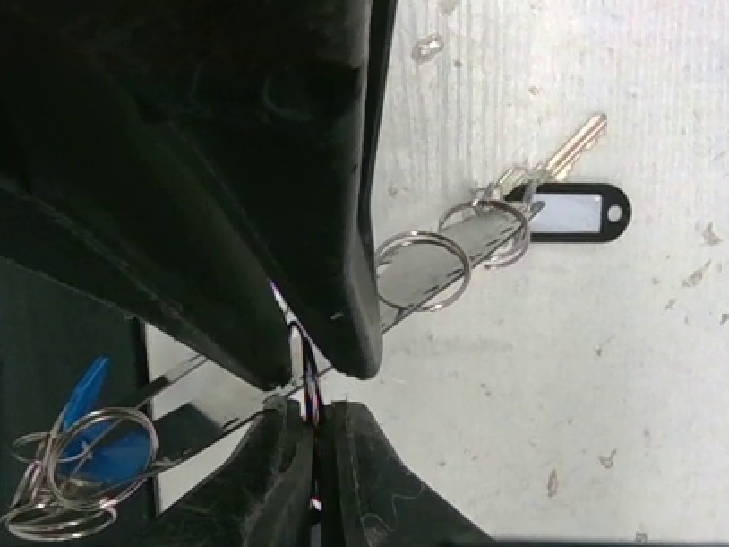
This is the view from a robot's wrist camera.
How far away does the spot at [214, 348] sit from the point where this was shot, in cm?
11.3 cm.
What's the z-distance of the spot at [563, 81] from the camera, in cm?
28.9 cm.
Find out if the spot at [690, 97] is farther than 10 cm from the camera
Yes.
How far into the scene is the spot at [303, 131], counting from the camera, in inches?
2.7 in.
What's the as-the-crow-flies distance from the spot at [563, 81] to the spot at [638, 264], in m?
0.074 m.
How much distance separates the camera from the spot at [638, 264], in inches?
11.8 in.
